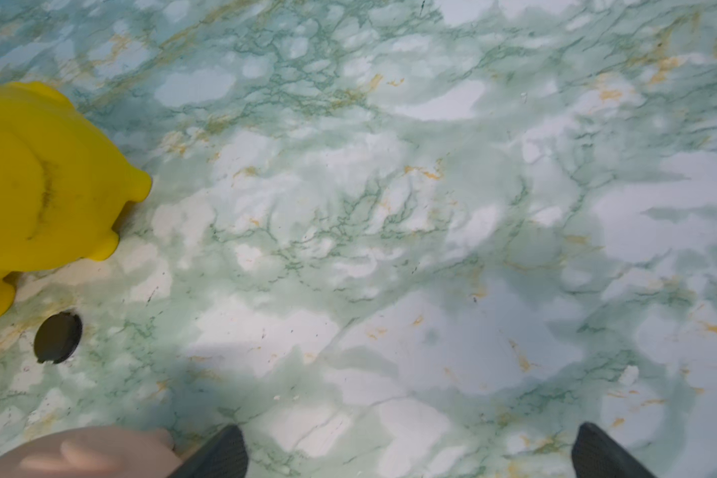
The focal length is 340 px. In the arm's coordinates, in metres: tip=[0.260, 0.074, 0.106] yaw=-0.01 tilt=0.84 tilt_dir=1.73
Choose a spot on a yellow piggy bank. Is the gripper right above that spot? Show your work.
Yellow piggy bank: pixel (17, 185)
Spot straight below the gripper: (435, 416)
Gap right in the picture: about -0.233 m
Gap up in the picture: about 0.115 m
Picture right, in the arm's axes = (cos(yaw), sin(yaw)) = (cos(-0.01), sin(-0.01)) = (1.000, -0.010)
Picture up, in the arm's axes = (-sin(yaw), cos(yaw)) = (0.010, 1.000)
Move = gap right * picture right + gap up * picture up = -0.233 * (1.000, -0.010) + 0.115 * (0.010, 1.000) = (-0.232, 0.117) m
Target = tip + move = (0.260, 0.074) + (-0.232, 0.117) = (0.028, 0.191) m
Distance to move = sqrt((-0.232)^2 + 0.117^2) = 0.260 m
Lined up (within 0.02 m)? 0.260 >= 0.02, so no
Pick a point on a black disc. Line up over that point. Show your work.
Black disc: pixel (61, 331)
Spot straight below the gripper: (435, 416)
Gap right in the picture: about -0.267 m
Gap up in the picture: about 0.046 m
Picture right, in the arm's axes = (cos(yaw), sin(yaw)) = (cos(-0.01), sin(-0.01)) = (1.000, -0.010)
Picture up, in the arm's axes = (-sin(yaw), cos(yaw)) = (0.010, 1.000)
Move = gap right * picture right + gap up * picture up = -0.267 * (1.000, -0.010) + 0.046 * (0.010, 1.000) = (-0.267, 0.049) m
Target = tip + move = (0.260, 0.074) + (-0.267, 0.049) = (-0.007, 0.123) m
Distance to move = sqrt((-0.267)^2 + 0.049^2) = 0.271 m
Lined up before moving (within 0.02 m)? 0.271 >= 0.02, so no
